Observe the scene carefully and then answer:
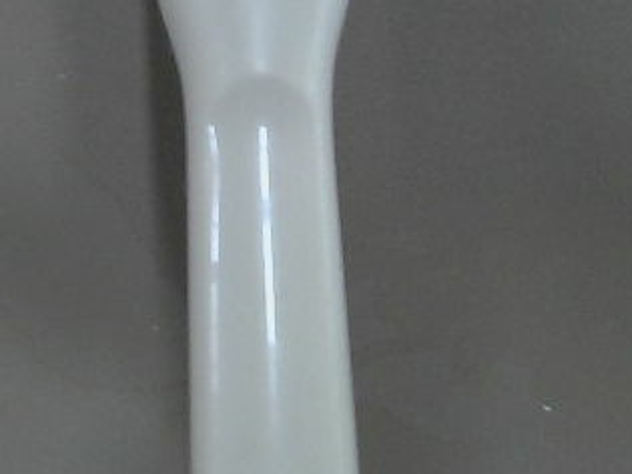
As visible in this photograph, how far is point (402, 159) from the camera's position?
24.7 centimetres

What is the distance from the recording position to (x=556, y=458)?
256 millimetres

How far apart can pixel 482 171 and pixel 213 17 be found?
119 millimetres

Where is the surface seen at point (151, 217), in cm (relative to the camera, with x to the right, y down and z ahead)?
(-4.3, -0.5, 24.2)

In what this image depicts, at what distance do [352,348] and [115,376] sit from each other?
0.063 m

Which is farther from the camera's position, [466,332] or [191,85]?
[466,332]

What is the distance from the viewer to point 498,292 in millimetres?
251

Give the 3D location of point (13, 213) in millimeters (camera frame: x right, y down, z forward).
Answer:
(-80, -6, 239)

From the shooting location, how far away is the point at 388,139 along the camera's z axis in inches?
9.68

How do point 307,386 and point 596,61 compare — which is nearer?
point 307,386

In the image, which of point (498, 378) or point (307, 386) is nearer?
point (307, 386)

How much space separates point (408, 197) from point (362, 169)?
14 mm

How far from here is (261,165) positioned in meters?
0.143

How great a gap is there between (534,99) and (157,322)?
0.374ft

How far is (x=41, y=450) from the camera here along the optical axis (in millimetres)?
245

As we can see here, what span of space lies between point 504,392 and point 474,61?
87 mm

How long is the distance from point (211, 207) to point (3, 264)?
4.69 inches

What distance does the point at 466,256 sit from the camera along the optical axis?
0.820 feet

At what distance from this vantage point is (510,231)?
25.0 centimetres

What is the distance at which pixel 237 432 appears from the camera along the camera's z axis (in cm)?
13.6

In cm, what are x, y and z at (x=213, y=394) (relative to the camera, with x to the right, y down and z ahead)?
(-1.5, 2.3, 13.8)
